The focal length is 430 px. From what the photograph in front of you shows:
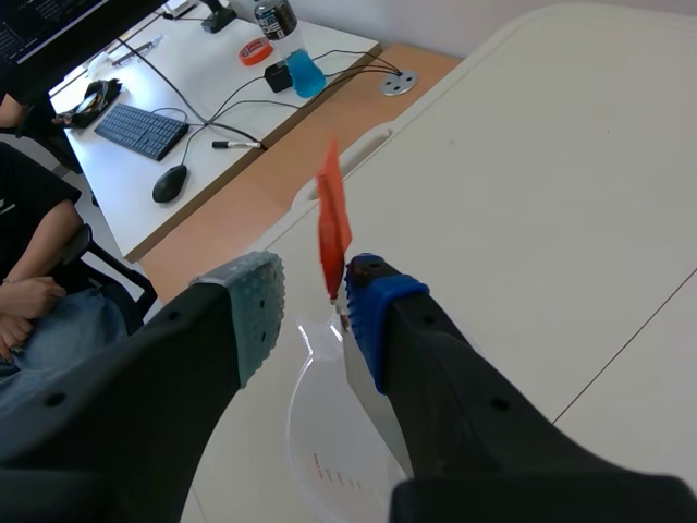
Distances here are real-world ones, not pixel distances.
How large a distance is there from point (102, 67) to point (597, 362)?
6.053ft

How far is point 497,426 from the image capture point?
61 millimetres

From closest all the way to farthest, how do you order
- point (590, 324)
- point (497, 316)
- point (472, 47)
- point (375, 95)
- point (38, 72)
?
point (590, 324)
point (497, 316)
point (472, 47)
point (375, 95)
point (38, 72)

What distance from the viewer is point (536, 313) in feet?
0.863

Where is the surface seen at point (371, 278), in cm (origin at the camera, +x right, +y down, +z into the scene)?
(0.4, 0.5, 10.5)

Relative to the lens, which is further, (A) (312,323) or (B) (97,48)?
(B) (97,48)

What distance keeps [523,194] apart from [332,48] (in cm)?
82.6

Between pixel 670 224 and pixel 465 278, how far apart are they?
12.9 cm

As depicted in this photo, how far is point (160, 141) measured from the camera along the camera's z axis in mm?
1021

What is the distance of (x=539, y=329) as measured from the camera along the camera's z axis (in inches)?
10.12

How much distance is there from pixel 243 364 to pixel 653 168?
30.6 cm

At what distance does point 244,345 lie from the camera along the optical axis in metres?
0.107

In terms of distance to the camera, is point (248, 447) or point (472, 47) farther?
point (472, 47)

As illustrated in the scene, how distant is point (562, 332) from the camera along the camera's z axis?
251 millimetres

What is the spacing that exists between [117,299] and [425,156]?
1.122 metres

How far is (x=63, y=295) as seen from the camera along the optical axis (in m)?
1.031

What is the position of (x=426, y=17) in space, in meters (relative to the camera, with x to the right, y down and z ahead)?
(0.136, -0.457, 0.800)

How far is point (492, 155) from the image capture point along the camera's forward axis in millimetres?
346

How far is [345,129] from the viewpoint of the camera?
816mm

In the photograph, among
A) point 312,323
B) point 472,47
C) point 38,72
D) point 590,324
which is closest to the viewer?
point 590,324

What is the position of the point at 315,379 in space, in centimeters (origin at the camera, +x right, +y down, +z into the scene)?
(-1.9, 5.8, 20.5)

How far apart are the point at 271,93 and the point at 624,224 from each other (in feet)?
2.839

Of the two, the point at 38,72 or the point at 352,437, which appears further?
the point at 38,72
